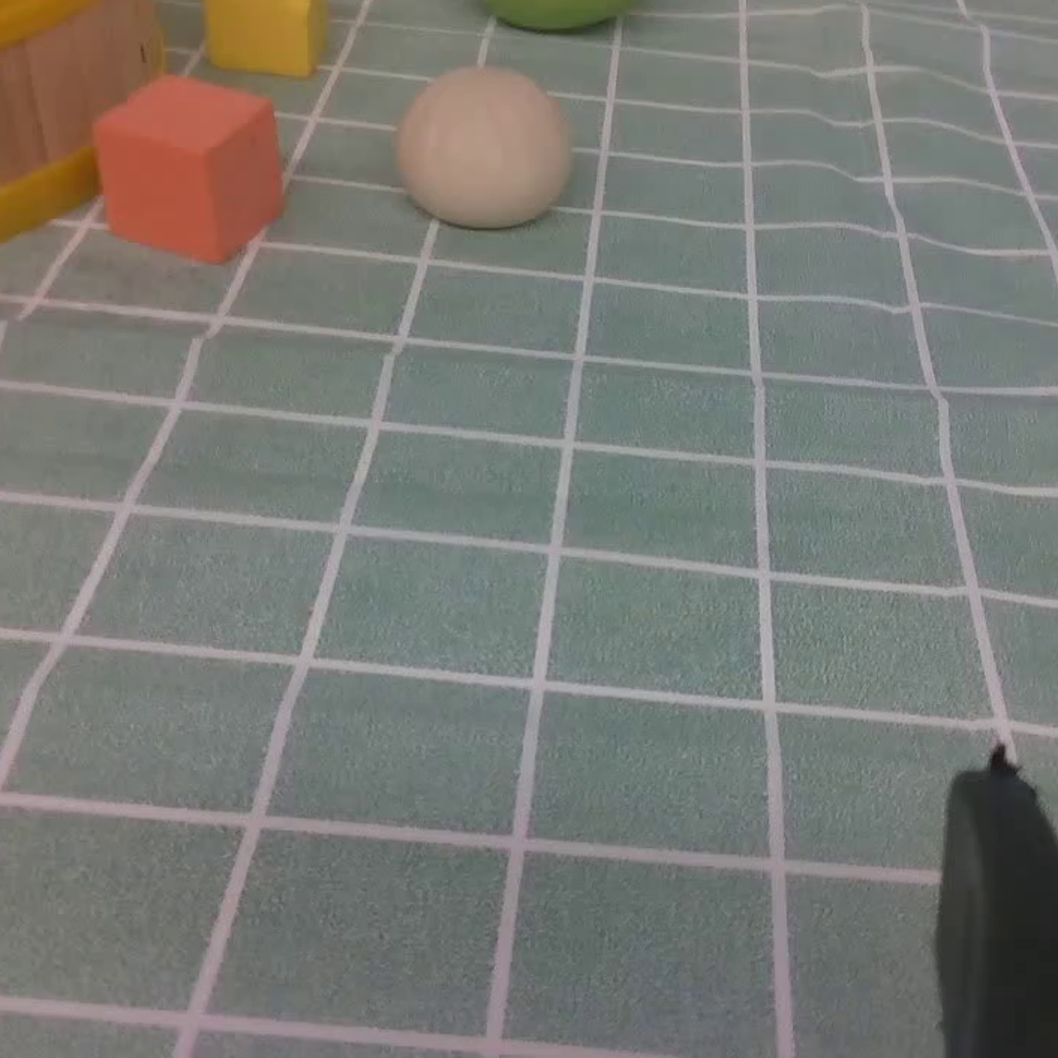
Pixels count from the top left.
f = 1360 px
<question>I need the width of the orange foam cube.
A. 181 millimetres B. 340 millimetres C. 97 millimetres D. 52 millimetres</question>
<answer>D</answer>
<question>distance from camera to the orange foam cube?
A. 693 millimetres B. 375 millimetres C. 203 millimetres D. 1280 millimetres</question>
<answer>B</answer>
